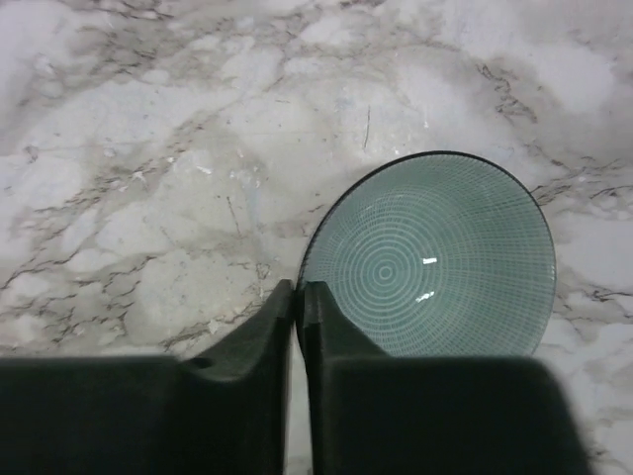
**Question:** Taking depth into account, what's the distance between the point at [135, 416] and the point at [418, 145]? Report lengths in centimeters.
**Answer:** About 19.4 centimeters

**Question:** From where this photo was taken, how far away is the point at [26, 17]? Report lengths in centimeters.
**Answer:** About 19.2 centimeters

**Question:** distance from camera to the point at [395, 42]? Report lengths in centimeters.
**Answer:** About 19.3 centimeters

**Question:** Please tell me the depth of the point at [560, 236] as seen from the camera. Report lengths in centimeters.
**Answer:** About 21.0 centimeters

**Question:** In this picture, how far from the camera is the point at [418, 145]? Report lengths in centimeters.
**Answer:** About 20.2 centimeters

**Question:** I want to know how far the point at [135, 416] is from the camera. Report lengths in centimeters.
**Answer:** About 3.1 centimeters

